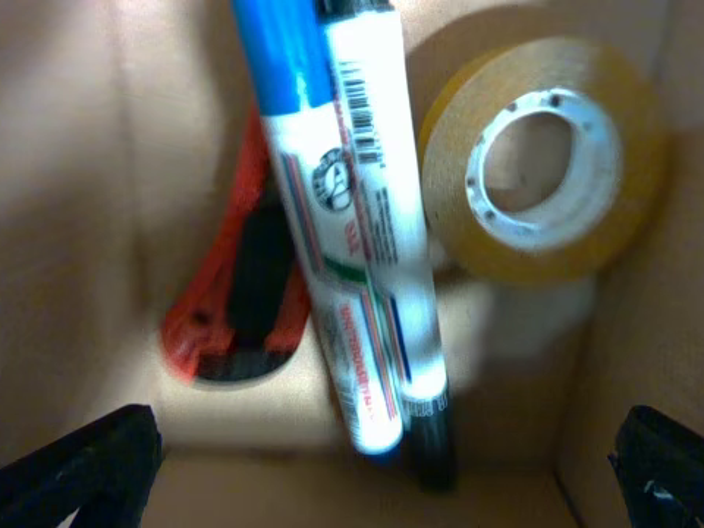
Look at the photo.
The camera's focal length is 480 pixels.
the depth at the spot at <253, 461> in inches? 5.9 inches
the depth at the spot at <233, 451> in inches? 6.0 inches
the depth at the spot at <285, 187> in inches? 4.0 inches
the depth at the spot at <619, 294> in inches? 4.9 inches
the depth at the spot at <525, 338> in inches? 5.4 inches
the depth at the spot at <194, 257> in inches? 5.2 inches
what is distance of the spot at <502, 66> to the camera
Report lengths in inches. 4.0 inches
